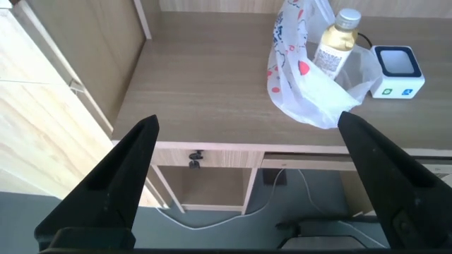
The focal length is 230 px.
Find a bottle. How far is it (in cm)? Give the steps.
Location: (337, 41)
Opposite edges: (324, 33), (351, 49)
Size in pixels = sqrt((351 - 324)^2 + (49 - 33)^2) = 31 px
Real size: about 5.9 cm
Distance from the camera = focal length * real size / size in pixels = 230 * 5.9 / 31 = 43.8 cm
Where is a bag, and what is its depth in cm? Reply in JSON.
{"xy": [309, 97], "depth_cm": 45.5}
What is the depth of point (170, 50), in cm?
61.8
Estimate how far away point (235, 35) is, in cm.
65.9
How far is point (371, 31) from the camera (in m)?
0.683
